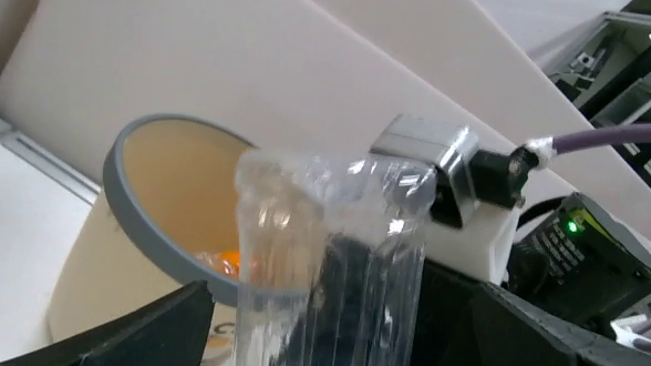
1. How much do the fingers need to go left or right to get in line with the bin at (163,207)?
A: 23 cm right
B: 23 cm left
B
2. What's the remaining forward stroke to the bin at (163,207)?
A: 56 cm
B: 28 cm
B
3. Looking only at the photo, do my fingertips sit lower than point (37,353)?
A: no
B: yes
A
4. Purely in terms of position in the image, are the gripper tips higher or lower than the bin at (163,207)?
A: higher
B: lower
B
